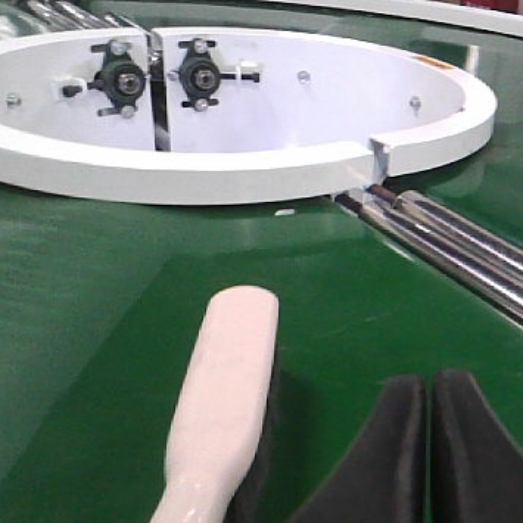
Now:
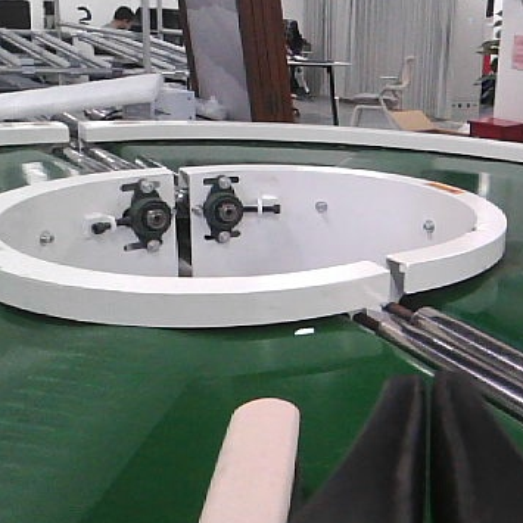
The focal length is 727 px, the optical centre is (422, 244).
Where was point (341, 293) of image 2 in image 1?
[322, 175]
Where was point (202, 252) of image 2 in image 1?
[179, 119]
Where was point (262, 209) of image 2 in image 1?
[241, 77]
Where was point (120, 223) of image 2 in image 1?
[91, 86]
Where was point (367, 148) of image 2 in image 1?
[352, 12]
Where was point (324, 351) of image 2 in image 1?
[305, 232]
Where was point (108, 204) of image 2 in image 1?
[77, 65]
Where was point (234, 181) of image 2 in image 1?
[211, 46]
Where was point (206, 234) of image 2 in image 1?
[183, 101]
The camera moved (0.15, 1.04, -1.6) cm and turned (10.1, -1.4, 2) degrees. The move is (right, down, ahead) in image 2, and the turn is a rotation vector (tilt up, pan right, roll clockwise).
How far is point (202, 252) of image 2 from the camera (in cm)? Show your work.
Same point in image 1: (179, 119)
Lens distortion: small
Without the rotation = (179, 119) rotated by (-10.1, 1.4, -2) degrees = (200, 257)
Parallax in y = 257 - 252 = 5 px, too small to triangulate
Depth by eye ≈ 114.2 cm
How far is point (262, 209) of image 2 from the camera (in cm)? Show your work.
Same point in image 1: (241, 77)
Lens distortion: small
Without the rotation = (241, 77) rotated by (-10.1, 1.4, -2) degrees = (260, 214)
Parallax in y = 214 - 209 = 5 px, too small to triangulate
Depth by eye ≈ 116.5 cm
